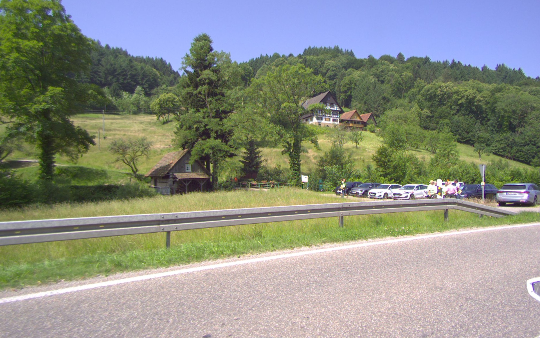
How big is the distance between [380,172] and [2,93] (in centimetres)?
4742

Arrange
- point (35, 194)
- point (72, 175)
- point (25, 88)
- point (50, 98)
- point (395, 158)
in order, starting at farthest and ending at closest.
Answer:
point (72, 175)
point (395, 158)
point (25, 88)
point (50, 98)
point (35, 194)

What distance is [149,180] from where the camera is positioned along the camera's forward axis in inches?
1722

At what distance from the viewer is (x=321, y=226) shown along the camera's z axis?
9.77 m

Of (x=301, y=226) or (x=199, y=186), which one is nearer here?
(x=301, y=226)

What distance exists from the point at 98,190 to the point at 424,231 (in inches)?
1516

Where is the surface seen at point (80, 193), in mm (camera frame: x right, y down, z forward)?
(-22080, 2487, 31890)

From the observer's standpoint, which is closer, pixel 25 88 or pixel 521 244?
pixel 521 244

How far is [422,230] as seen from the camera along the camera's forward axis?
7.13 meters

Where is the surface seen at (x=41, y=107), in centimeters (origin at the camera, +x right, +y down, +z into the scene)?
(-2060, -545, 2471)

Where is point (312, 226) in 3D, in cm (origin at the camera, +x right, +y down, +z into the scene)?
(141, 187, 968)

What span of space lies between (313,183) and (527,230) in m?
32.4

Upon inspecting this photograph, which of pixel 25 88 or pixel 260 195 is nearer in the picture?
pixel 260 195

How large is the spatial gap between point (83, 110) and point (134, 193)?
16.4 meters

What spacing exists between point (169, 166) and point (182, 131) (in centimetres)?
498

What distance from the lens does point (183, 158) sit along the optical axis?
39.4 m

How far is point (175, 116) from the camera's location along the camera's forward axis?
43509mm

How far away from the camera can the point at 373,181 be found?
125 feet

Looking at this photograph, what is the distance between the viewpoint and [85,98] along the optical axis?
32186 millimetres

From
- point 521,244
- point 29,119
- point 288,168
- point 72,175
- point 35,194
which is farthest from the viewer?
point 288,168

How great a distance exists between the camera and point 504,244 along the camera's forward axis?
6.09m

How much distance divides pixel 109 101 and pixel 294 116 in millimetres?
27945

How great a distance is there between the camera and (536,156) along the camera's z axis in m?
57.3
